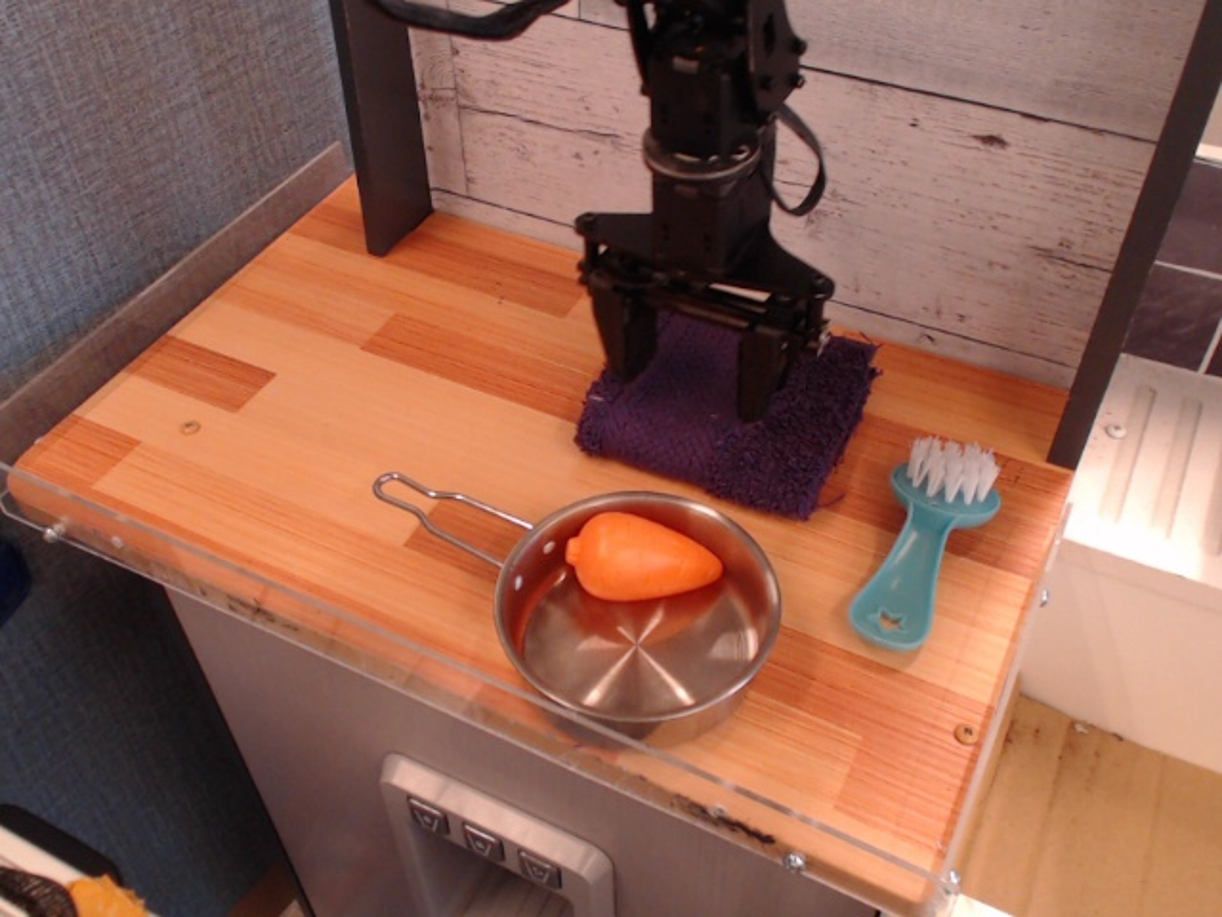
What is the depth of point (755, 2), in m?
0.34
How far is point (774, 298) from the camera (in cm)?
41.9
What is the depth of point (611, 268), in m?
0.44
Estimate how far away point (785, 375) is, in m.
0.45
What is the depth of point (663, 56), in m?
0.36
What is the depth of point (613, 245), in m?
0.43
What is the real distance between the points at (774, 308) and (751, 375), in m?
0.03
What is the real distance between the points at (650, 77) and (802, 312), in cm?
10.4
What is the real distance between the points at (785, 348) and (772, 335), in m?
0.01
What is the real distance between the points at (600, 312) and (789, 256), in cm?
7.6
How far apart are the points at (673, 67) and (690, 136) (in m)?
0.02
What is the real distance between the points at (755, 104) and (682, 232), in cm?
5.5
